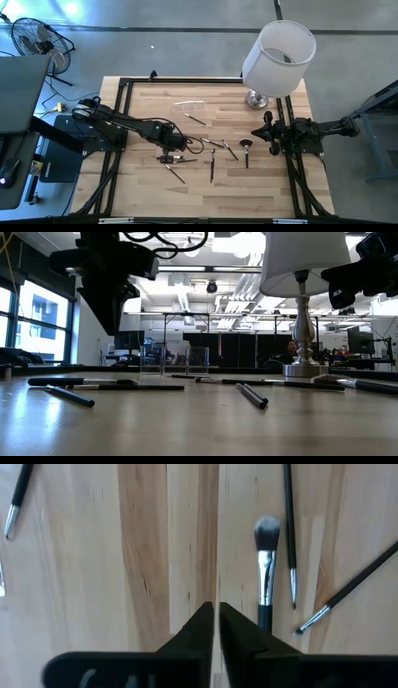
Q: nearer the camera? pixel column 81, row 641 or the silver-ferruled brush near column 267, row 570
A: The silver-ferruled brush near column 267, row 570
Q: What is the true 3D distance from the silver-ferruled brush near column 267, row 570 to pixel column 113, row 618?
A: Approx. 155 mm
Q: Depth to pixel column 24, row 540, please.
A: Approx. 196 mm
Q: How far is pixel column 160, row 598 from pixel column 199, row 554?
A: Approx. 57 mm
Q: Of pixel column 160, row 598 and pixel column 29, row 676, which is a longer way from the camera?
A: Pixel column 29, row 676
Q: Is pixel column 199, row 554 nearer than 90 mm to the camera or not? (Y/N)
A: N
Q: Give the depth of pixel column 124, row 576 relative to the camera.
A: Approx. 192 mm
